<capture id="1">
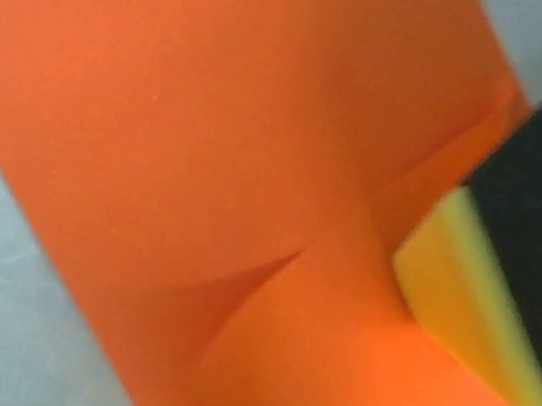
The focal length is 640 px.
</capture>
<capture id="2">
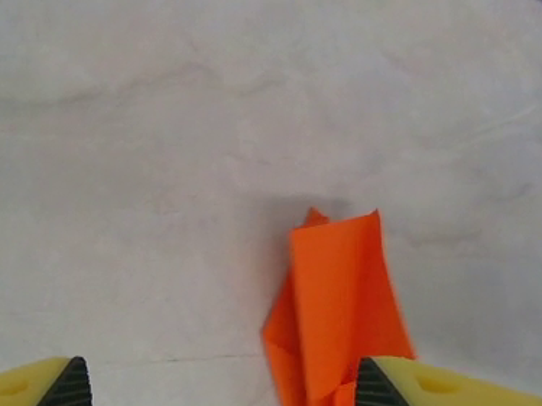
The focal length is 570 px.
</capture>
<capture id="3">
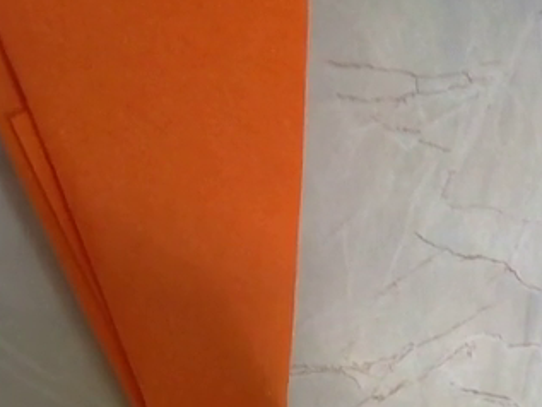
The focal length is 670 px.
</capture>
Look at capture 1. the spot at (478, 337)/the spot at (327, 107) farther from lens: the spot at (327, 107)
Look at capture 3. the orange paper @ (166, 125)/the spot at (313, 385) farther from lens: the spot at (313, 385)
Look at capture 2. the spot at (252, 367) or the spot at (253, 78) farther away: the spot at (253, 78)
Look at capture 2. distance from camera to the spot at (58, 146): 29.4 cm
